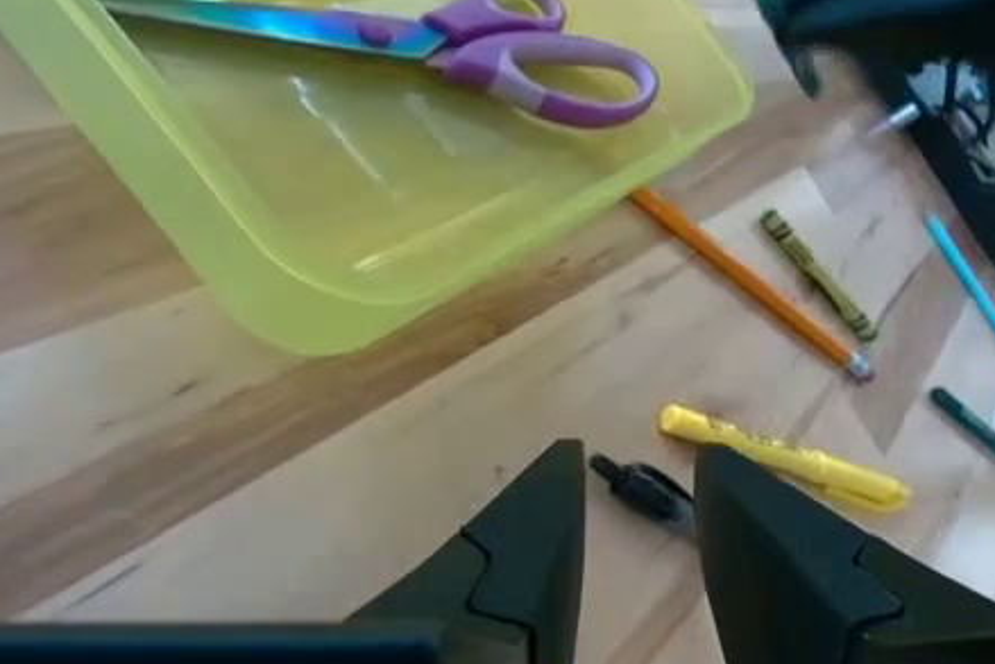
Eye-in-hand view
To reach the orange pencil at (656, 211), the purple scissors at (474, 39) would have to move horizontally in the image, toward the right.
The vertical direction in the picture that takes the orange pencil at (656, 211) to the purple scissors at (474, 39) is up.
